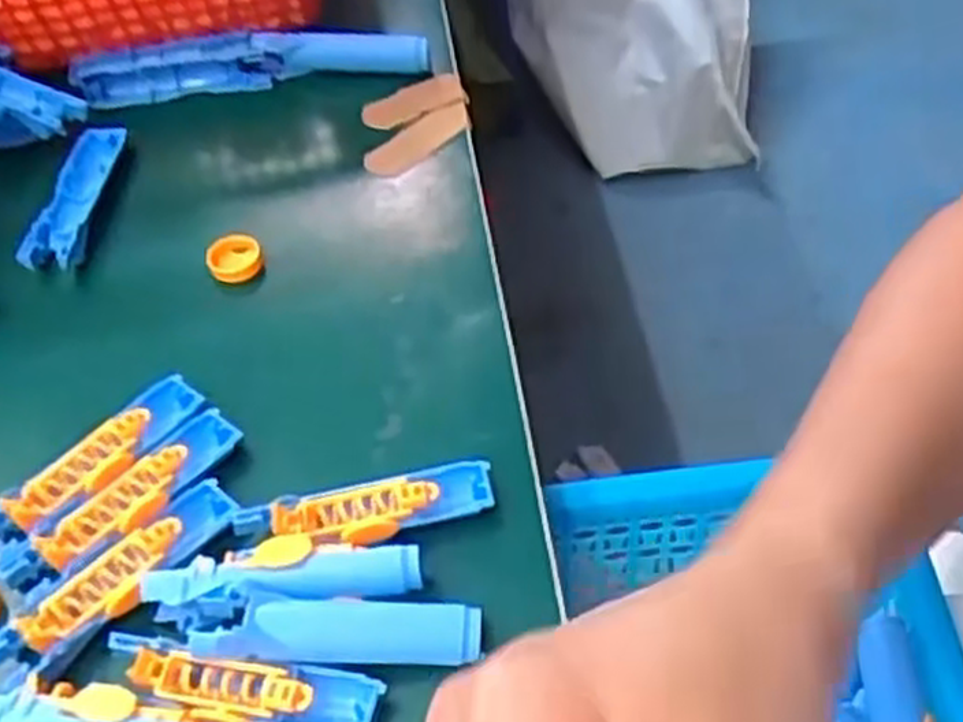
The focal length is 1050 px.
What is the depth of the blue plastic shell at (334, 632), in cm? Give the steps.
Edges: (188, 632), (481, 638)
True size ≈ 8.1 cm
Size in the image = √((481 − 188)² + (638 − 632)²) = 293 px
Distance = focal length × true size / size in the image = 1050 × 8.1 / 293 = 29.0 cm
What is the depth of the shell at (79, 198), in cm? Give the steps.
Edges: (111, 127), (40, 269)
True size ≈ 6.1 cm
Size in the image = √((111 − 40)² + (269 − 127)²) = 159 px
Distance = focal length × true size / size in the image = 1050 × 6.1 / 159 = 40.3 cm
